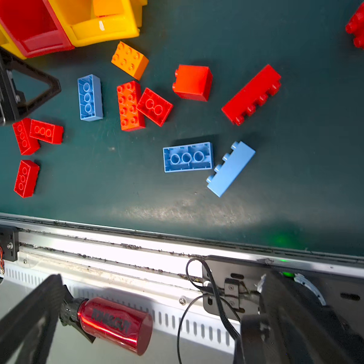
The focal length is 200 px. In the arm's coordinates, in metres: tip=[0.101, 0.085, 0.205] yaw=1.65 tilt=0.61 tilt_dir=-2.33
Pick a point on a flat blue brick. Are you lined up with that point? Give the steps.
Flat blue brick: at (188, 156)
Spot straight below the gripper: (214, 205)
Gap right in the image ≈ -0.031 m
Gap up in the image ≈ 0.061 m
Image right, in the arm's axes = (cos(yaw), sin(yaw)) = (cos(1.65), sin(1.65)) = (-0.079, 0.997)
Image up, in the arm's axes = (-sin(yaw), cos(yaw)) = (-0.997, -0.079)
Move = gap right × image right + gap up × image up = -0.031 × (-0.079, 0.997) + 0.061 × (-0.997, -0.079) = (-0.058, -0.036) m
Goal = tip + move = (0.101, 0.085) + (-0.058, -0.036) = (0.043, 0.049) m
Distance to move = √((-0.058)² + (-0.036)²) = 0.068 m
Lined up (within 0.02 m)? 0.068 ≥ 0.02, so no
